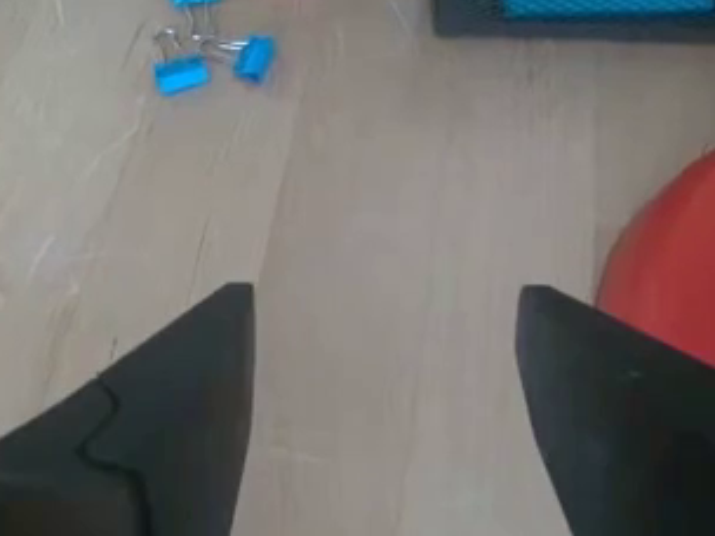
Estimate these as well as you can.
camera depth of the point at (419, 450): 8in
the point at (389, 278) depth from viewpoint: 9in
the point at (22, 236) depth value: 8in
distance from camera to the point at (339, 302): 8in
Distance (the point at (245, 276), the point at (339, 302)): 1in
